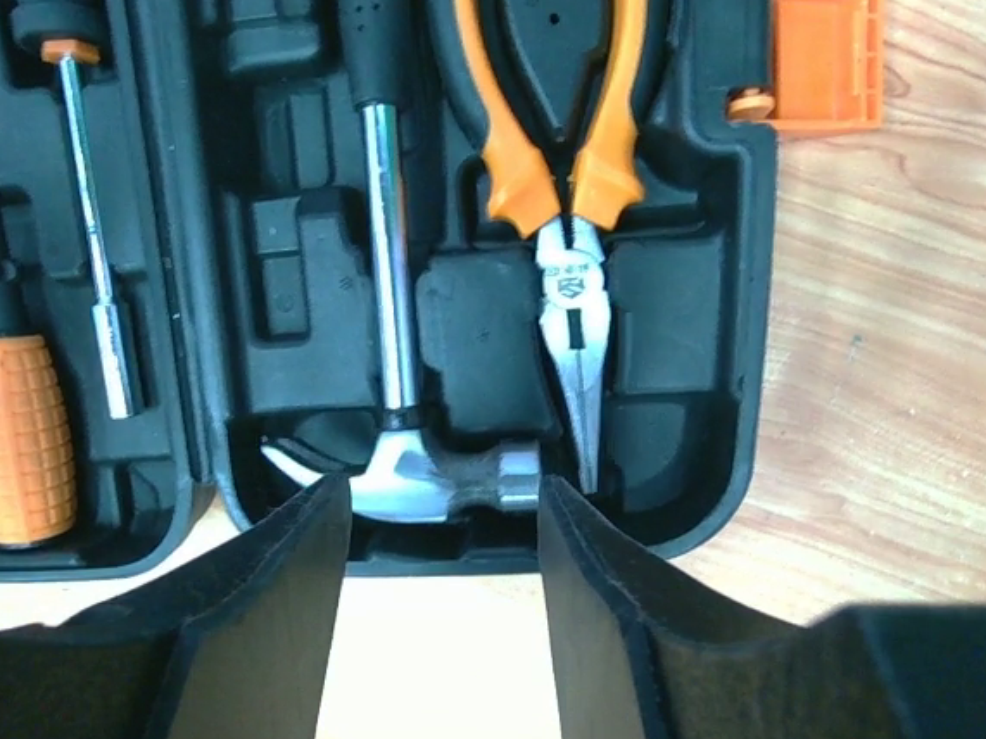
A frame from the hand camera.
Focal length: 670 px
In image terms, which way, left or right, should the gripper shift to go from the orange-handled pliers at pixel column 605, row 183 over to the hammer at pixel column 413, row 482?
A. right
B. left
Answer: B
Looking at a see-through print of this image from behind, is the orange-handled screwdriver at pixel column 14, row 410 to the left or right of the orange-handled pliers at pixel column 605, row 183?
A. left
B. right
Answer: B
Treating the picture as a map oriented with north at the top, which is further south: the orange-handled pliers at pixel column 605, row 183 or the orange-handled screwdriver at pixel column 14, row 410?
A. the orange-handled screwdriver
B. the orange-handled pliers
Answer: A
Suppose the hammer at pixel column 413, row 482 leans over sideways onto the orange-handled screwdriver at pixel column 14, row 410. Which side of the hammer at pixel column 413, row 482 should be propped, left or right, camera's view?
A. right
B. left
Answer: B
